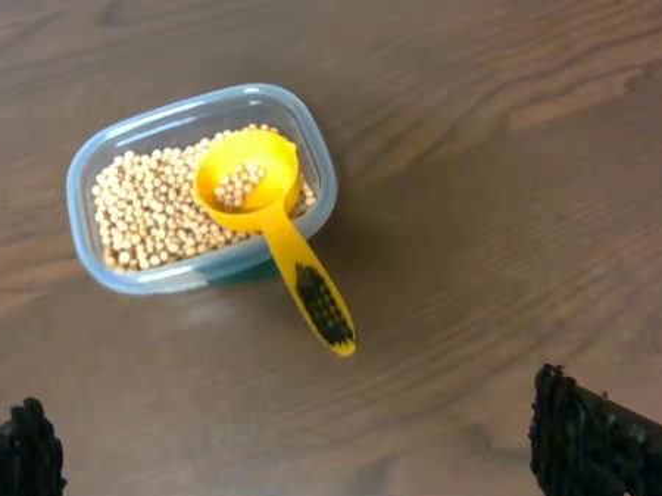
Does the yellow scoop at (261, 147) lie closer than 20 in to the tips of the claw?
Yes.
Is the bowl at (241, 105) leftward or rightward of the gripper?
Should be left.
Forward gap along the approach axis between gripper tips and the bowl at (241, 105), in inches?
About 10.0 in.
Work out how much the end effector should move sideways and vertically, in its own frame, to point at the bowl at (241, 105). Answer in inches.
Move 1.0 in to the left and 1.4 in up.
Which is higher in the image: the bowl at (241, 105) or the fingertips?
The bowl at (241, 105) is higher in the image.
